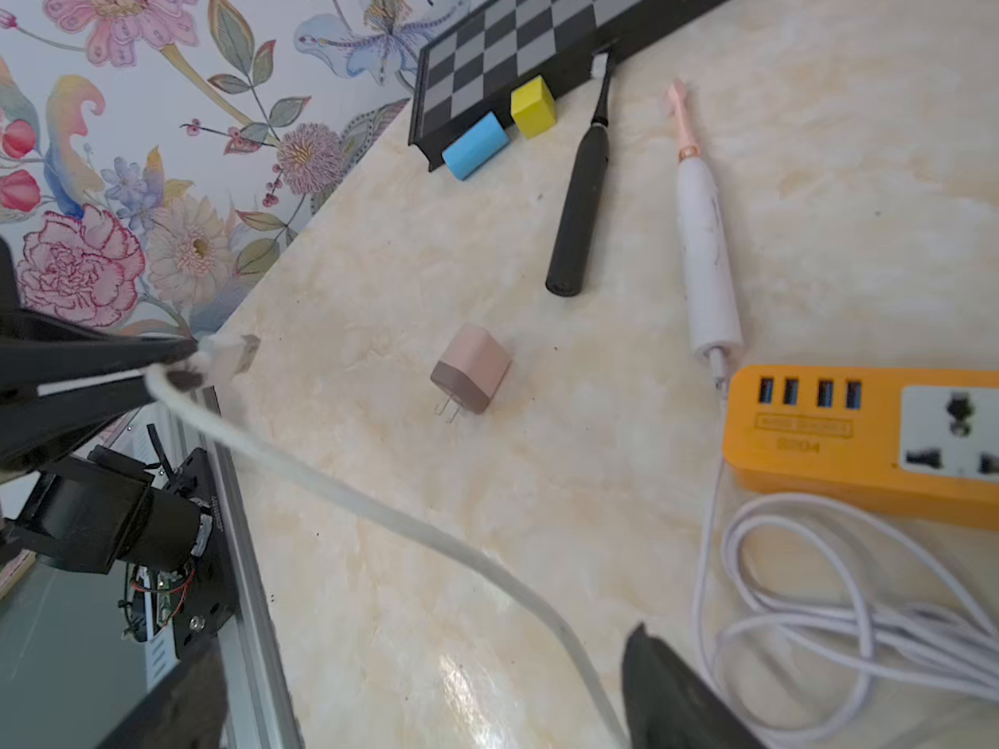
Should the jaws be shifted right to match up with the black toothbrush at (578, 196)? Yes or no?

yes

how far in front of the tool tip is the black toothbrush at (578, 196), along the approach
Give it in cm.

roughly 32.9 cm

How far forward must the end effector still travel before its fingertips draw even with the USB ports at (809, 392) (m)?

roughly 0.143 m

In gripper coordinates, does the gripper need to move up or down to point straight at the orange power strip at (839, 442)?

down

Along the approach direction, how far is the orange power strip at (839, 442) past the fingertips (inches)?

roughly 4.8 in

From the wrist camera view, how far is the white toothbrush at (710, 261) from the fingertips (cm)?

roughly 27.6 cm

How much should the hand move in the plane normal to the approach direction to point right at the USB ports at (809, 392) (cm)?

16.4 cm right, 2.3 cm down

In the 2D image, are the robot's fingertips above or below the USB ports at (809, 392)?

below

